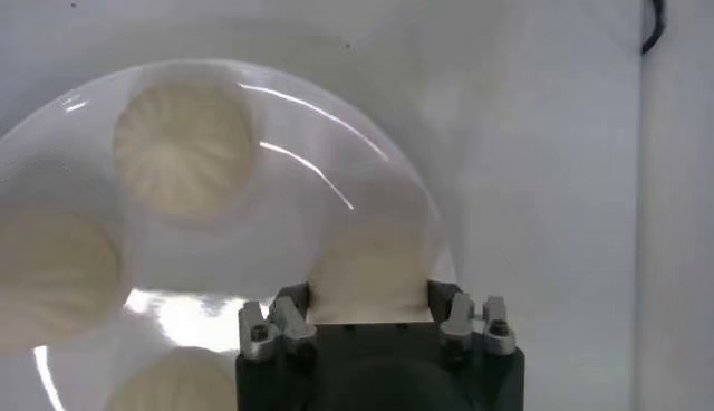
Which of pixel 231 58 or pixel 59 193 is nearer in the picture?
pixel 59 193

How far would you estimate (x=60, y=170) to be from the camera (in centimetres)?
22.8

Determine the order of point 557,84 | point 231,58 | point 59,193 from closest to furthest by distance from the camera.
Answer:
point 59,193
point 231,58
point 557,84

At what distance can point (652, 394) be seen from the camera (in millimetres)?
292

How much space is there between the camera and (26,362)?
0.23 metres

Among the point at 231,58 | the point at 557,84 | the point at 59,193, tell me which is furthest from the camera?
the point at 557,84

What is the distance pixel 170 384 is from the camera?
0.721 feet

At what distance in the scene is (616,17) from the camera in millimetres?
312

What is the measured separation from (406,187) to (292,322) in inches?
5.04

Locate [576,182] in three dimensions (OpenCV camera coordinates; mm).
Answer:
(177, -24, 298)

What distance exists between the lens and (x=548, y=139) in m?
0.30

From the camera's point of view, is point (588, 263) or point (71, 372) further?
point (588, 263)

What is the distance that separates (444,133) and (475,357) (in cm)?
18.3

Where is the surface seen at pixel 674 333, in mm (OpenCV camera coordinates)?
(261, 100, 302)

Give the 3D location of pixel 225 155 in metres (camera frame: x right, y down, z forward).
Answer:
(-0.086, -0.036, 0.234)

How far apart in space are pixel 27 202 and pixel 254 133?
0.14m

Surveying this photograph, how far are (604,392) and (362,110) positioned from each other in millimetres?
295

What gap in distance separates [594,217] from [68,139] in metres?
0.38

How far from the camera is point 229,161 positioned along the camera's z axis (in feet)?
0.78

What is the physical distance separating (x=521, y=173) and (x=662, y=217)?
13.2 cm

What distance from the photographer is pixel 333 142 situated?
0.837 ft

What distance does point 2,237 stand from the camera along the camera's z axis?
0.22 m

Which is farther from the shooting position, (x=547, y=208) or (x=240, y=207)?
(x=547, y=208)
